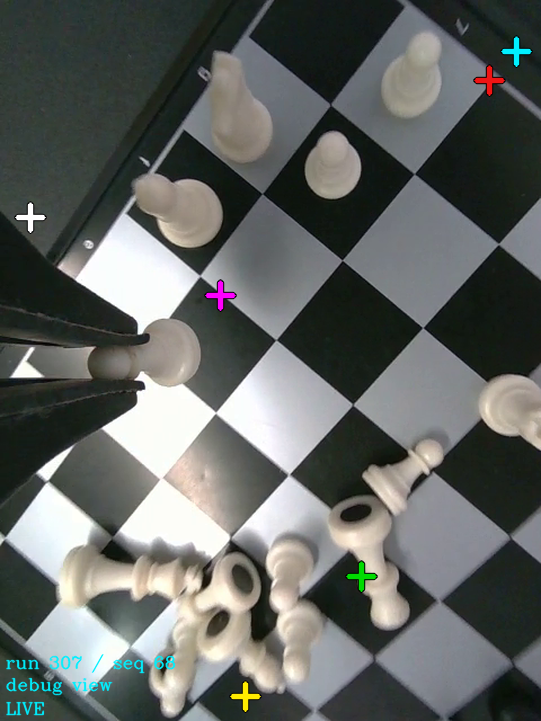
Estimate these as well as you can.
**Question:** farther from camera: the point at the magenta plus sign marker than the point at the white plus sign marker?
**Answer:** no

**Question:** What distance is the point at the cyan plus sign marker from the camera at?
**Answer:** 11.8cm

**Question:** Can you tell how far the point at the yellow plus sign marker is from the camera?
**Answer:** 16.0cm

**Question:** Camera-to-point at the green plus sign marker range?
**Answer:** 13.9cm

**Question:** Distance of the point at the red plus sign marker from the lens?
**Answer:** 12.0cm

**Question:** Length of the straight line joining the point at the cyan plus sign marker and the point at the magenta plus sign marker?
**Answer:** 10.6cm

